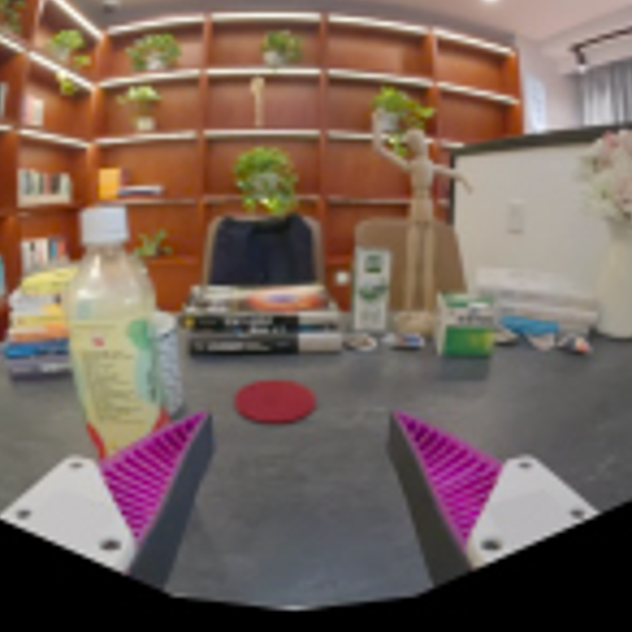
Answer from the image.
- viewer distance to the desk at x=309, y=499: 0.3 m
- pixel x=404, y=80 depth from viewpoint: 2.2 m
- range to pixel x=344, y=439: 0.3 m
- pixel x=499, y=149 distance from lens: 1.1 m
